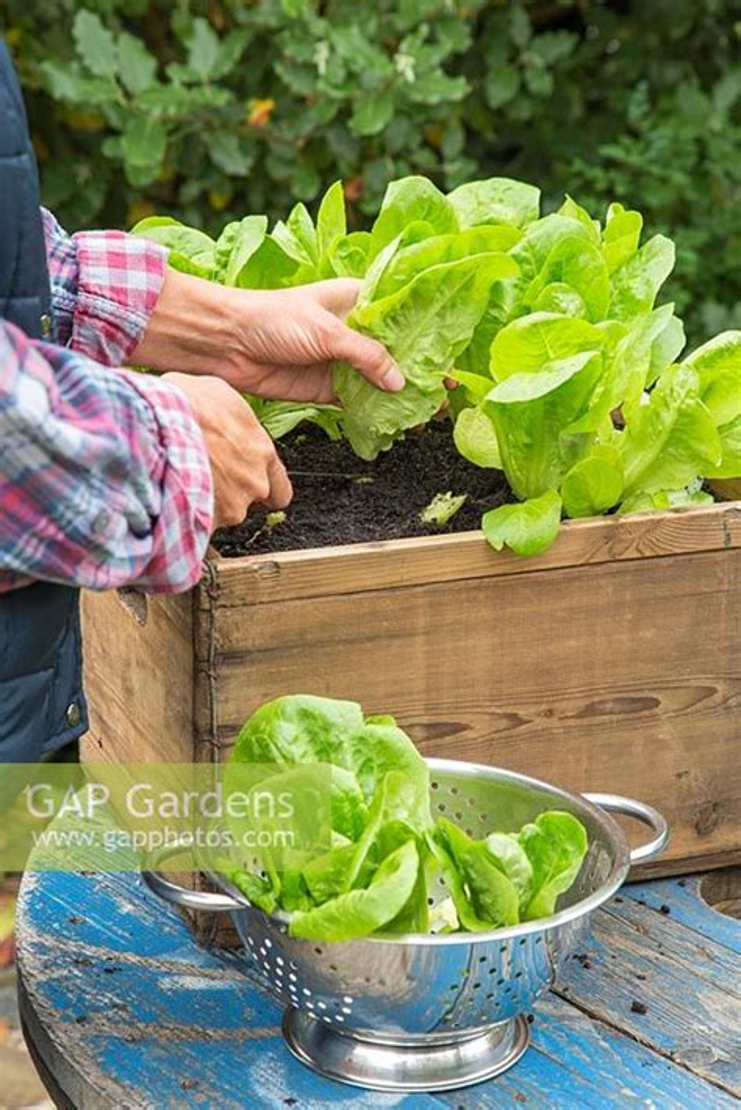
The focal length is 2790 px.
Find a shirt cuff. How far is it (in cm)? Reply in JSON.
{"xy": [177, 490], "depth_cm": 170.1}
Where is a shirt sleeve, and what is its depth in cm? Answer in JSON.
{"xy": [102, 290], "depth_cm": 202.6}
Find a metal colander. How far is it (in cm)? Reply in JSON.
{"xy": [421, 971], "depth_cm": 166.4}
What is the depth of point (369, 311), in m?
1.988
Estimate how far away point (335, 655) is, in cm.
189.4
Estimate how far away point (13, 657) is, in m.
1.793
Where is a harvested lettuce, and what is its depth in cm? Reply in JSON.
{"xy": [386, 834], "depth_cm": 167.8}
